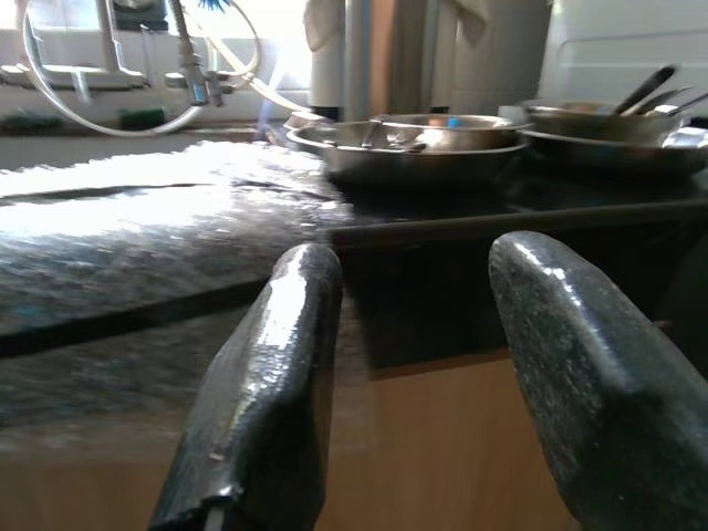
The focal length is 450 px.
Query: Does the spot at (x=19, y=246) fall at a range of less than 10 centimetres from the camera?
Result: No.
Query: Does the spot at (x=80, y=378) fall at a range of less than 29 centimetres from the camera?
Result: Yes.
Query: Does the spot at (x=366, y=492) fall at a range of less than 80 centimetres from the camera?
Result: Yes.
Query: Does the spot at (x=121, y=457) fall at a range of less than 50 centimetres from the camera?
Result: Yes.
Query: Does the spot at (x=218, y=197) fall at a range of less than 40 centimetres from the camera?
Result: Yes.
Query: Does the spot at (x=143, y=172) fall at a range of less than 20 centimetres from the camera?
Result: No.
